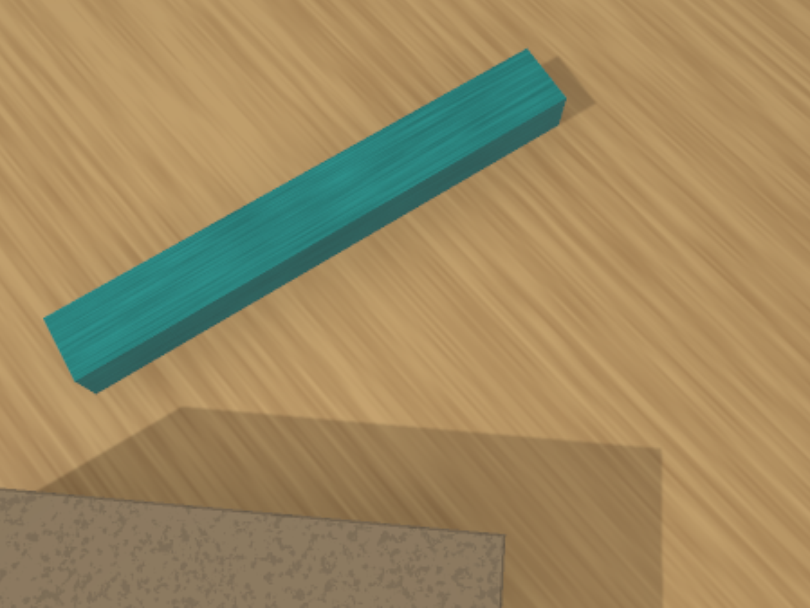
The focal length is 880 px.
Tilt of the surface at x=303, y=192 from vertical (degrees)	90°
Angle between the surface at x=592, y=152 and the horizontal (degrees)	0°
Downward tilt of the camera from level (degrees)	72°
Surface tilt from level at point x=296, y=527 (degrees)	1°
